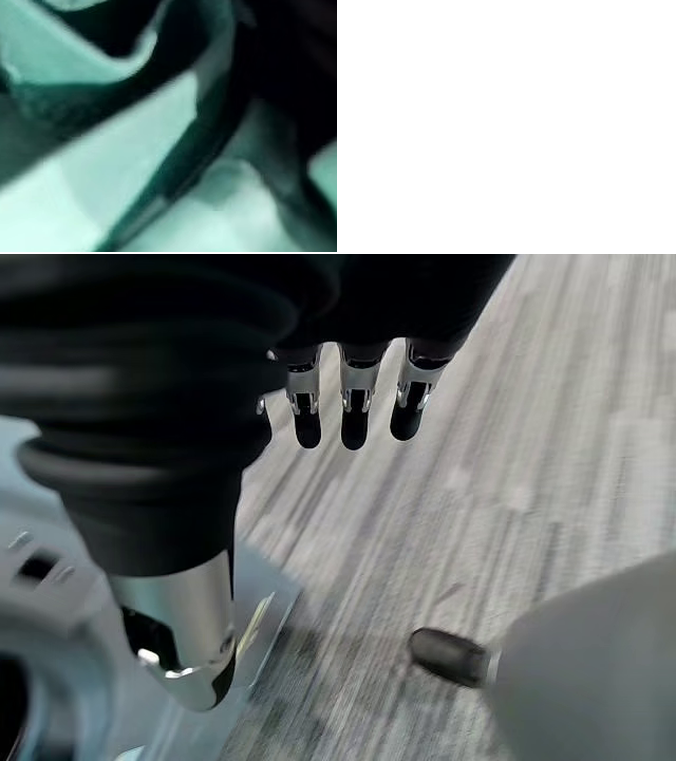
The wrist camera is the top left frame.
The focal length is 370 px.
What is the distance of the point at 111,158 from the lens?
5.9cm

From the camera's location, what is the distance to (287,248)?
0.182 feet

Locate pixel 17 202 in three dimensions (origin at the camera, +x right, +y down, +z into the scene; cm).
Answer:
(-2.1, 1.1, 5.5)

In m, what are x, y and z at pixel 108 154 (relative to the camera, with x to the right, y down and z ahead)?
(-0.009, 0.004, 0.059)

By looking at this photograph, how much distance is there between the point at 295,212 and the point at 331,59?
1.08 inches

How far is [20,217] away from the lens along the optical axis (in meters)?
0.055

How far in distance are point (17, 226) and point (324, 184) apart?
1.75 inches

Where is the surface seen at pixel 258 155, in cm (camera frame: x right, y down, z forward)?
(1.5, 0.5, 6.0)

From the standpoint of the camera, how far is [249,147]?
0.060m

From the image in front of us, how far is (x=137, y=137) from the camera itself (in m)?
0.060

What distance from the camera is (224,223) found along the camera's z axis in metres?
0.056

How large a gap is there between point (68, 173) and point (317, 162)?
37mm

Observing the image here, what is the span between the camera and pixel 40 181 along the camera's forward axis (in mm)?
55

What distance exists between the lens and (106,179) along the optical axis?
0.194ft

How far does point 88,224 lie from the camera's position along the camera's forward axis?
0.194 feet
